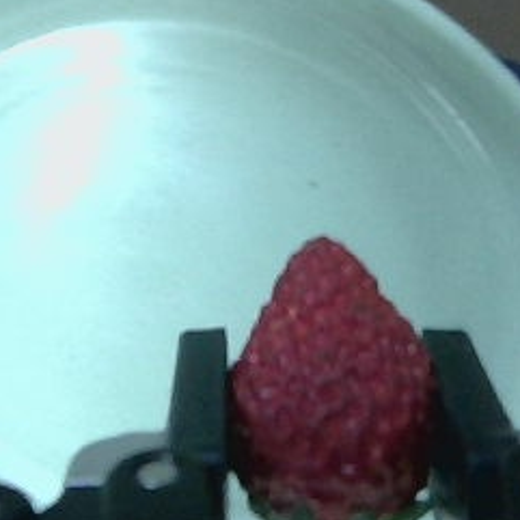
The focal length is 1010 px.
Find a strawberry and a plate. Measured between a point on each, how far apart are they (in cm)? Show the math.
Strawberry: pixel (331, 382), depth: about 12.9 cm
Plate: pixel (44, 145), depth: about 21.8 cm
Difference across the image: about 6.3 cm
Depth difference = 21.8 - 12.9 = 8.9 cm
Total distance = sqrt(difference across the image^2 + depth difference^2) = sqrt(6.3^2 + 8.9^2) = 10.9 cm
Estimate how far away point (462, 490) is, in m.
0.12
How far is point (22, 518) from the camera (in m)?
0.11
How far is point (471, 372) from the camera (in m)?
0.14
